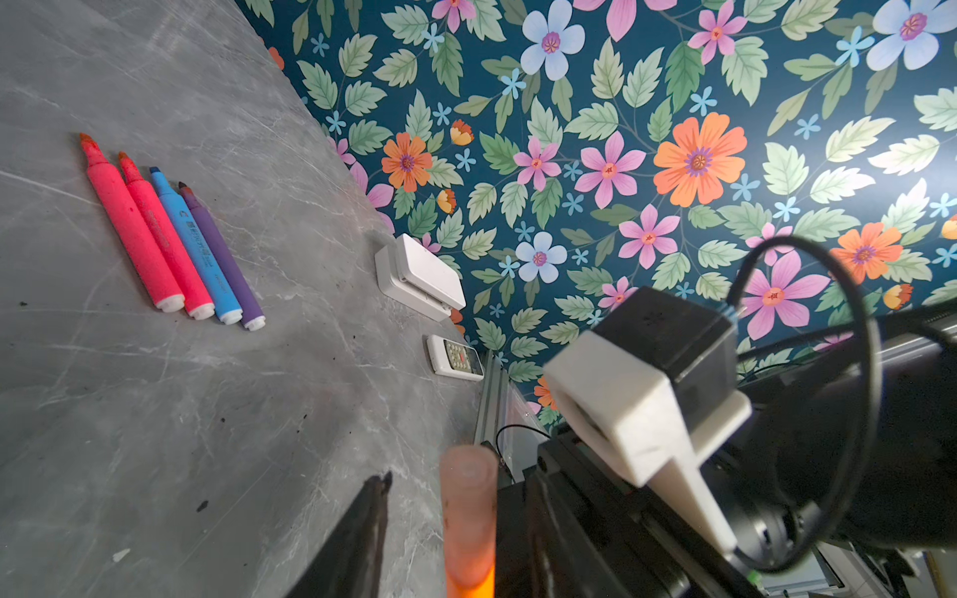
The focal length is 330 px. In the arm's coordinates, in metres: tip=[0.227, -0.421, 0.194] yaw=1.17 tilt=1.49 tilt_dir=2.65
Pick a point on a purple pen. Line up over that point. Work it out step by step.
Purple pen: at (254, 320)
Spot straight below the gripper: (456, 496)
Error right in the picture ~ -0.049 m
Error up in the picture ~ 0.157 m
Picture right, in the arm's axes = (cos(yaw), sin(yaw)) = (cos(1.17), sin(1.17)) = (0.390, 0.921)
Picture up, in the arm's axes = (-sin(yaw), cos(yaw)) = (-0.921, 0.390)
Move = error right * picture right + error up * picture up = -0.049 * (0.390, 0.921) + 0.157 * (-0.921, 0.390) = (-0.164, 0.016) m
New position = tip + move = (0.227, -0.421) + (-0.164, 0.016) = (0.063, -0.405) m
Distance to move = sqrt((-0.164)**2 + 0.016**2) = 0.165 m
Lined up before moving (within 0.02 m)? 0.165 >= 0.02, so no
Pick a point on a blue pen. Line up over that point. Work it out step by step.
Blue pen: at (174, 204)
Spot straight below the gripper: (456, 496)
Error right in the picture ~ -0.138 m
Error up in the picture ~ 0.191 m
Picture right, in the arm's axes = (cos(yaw), sin(yaw)) = (cos(1.17), sin(1.17)) = (0.390, 0.921)
Picture up, in the arm's axes = (-sin(yaw), cos(yaw)) = (-0.921, 0.390)
Move = error right * picture right + error up * picture up = -0.138 * (0.390, 0.921) + 0.191 * (-0.921, 0.390) = (-0.230, -0.053) m
New position = tip + move = (0.227, -0.421) + (-0.230, -0.053) = (-0.003, -0.474) m
Distance to move = sqrt((-0.230)**2 + (-0.053)**2) = 0.236 m
Lined up before moving (within 0.02 m)? 0.236 >= 0.02, so no
